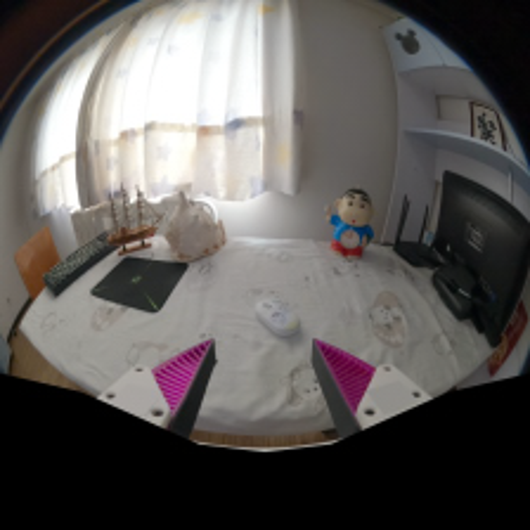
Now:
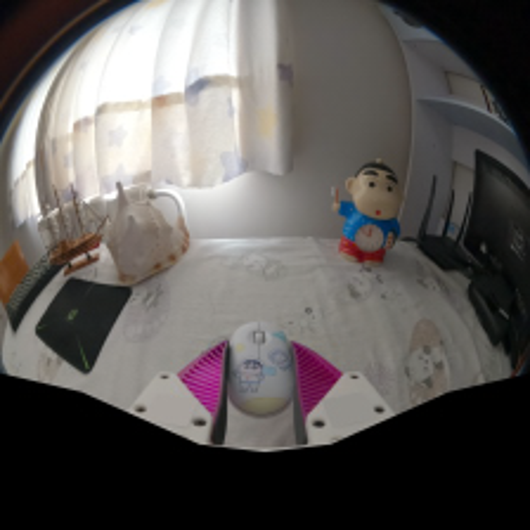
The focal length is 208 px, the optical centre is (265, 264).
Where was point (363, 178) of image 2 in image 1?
[345, 199]
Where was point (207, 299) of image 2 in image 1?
[243, 270]
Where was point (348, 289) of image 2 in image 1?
[333, 270]
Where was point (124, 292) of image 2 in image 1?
[182, 265]
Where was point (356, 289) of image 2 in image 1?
[338, 270]
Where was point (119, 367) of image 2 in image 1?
[185, 305]
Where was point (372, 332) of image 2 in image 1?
[347, 293]
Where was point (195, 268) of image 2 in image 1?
[233, 254]
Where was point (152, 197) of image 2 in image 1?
[191, 204]
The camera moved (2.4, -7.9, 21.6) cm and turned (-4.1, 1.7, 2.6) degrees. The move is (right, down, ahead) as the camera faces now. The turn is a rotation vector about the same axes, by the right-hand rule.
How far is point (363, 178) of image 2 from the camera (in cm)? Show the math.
Same point in image 1: (345, 199)
Lens distortion: too large to triangulate
Estimated depth ≈ 34.6 cm
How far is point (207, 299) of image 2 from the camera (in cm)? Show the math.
Same point in image 1: (243, 270)
Lens distortion: small
Corrected for the turn = (243, 270) rotated by (4.1, -1.7, -2.6) degrees = (237, 256)
Parallax in y = 256 − 299 = -43 px
Pixels from centre = 256 − 264 = -8 px
Depth = (focal length × move down − pixels from centre × move ahead) ÷ parallax = (208 × (-7.9) − (-8) × 21.6) ÷ (-43) = (-1643.2 − (-172.8)) ÷ (-43) = -1470.4 ÷ (-43) = 34.2 cm
